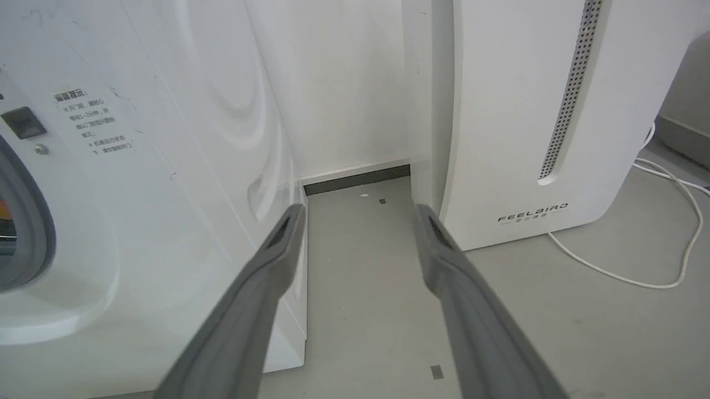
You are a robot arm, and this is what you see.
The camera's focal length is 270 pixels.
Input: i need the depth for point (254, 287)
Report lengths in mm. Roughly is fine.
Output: 72
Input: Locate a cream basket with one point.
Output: Cream basket not found
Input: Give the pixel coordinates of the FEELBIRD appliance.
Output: (499, 111)
